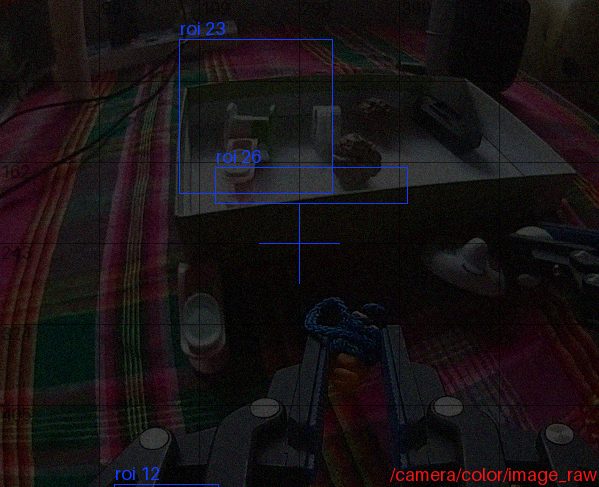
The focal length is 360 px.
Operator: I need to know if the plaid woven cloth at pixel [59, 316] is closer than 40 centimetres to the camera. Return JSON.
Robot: {"estimate": true}
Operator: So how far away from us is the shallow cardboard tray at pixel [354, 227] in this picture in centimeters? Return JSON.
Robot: {"estimate_cm": 17}
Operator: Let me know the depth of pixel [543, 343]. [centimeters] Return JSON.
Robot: {"estimate_cm": 14}
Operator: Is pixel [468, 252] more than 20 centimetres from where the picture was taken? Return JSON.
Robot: {"estimate": false}
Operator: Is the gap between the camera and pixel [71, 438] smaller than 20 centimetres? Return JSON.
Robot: {"estimate": true}
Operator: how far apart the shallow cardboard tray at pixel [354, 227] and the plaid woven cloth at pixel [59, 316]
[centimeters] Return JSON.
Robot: {"estimate_cm": 16}
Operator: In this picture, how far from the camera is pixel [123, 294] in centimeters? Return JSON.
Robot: {"estimate_cm": 16}
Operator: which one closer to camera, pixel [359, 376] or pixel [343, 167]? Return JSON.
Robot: {"estimate": "pixel [359, 376]"}
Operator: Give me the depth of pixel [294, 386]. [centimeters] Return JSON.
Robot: {"estimate_cm": 9}
